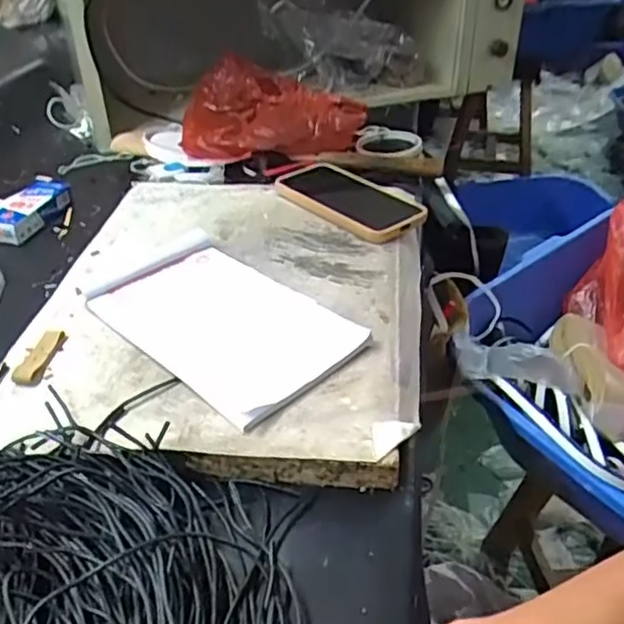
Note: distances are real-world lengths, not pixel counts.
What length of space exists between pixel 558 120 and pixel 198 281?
2354 millimetres

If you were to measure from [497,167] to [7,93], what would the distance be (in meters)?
1.511

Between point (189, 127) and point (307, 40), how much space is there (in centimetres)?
23.7

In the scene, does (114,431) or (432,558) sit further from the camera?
(432,558)

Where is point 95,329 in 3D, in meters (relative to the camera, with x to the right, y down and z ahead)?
(-0.172, 0.014, 0.523)

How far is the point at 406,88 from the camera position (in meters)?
1.052

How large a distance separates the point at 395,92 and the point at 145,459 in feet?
2.649

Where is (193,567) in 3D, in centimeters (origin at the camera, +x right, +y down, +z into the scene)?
(-6.5, 14.1, 36.3)

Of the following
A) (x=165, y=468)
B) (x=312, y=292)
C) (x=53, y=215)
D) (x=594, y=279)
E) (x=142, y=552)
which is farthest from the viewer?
(x=594, y=279)

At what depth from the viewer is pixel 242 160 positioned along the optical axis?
84.2cm

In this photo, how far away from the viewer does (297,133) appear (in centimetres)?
84.2

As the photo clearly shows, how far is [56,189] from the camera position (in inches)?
29.81

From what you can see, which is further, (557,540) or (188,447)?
(557,540)

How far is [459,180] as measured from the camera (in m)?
2.089

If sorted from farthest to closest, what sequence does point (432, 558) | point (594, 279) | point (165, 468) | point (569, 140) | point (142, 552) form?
point (569, 140), point (432, 558), point (594, 279), point (165, 468), point (142, 552)

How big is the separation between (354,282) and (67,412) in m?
0.258

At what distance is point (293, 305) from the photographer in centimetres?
55.9

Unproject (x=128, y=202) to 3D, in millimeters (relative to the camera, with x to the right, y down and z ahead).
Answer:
(-197, -118, 709)

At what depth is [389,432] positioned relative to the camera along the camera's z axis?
0.428 meters

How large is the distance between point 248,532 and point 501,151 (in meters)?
1.892

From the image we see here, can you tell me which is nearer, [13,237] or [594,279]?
[13,237]

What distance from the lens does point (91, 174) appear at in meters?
0.868

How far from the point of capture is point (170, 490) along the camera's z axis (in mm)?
393
